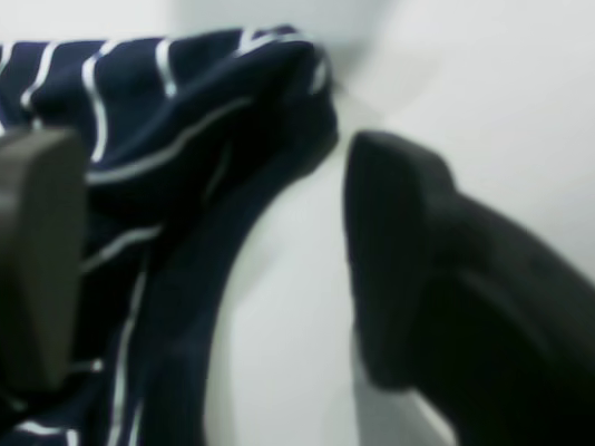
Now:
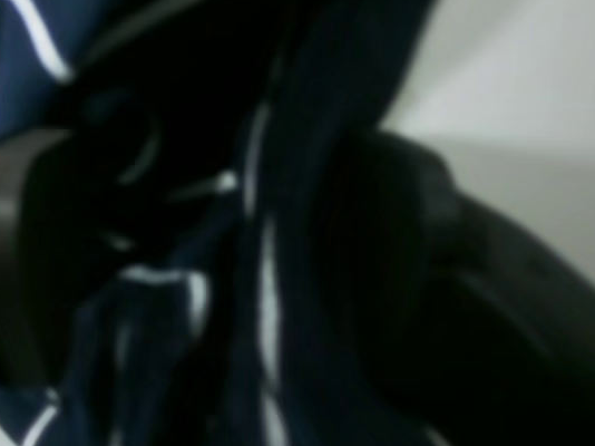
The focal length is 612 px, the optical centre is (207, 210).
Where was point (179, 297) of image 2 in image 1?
out of view
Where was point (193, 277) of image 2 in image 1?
[69, 432]
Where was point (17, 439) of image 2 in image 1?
out of view
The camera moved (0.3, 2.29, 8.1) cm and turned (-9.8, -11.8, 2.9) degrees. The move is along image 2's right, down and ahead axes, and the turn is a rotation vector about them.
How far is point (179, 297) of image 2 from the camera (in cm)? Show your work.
In image 1: out of view, so can't triangulate
Depth: about 12.0 cm
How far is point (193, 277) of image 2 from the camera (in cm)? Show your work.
In image 1: (69, 432)
Lens distortion: small
With the camera's turn undone = (69, 432) rotated by (9.8, 11.8, -2.9) degrees = (209, 319)
Shift in y = 319 - 277 = 42 px
Pixels from centre = 319 - 210 = 109 px
Depth = (focal length * move down - pixels from centre * move ahead) / shift = (612 * 2.29 - 109 * 8.1) / 42 = (1401.48 - 882.9) / 42 = 518.58 / 42 = 12.3 cm
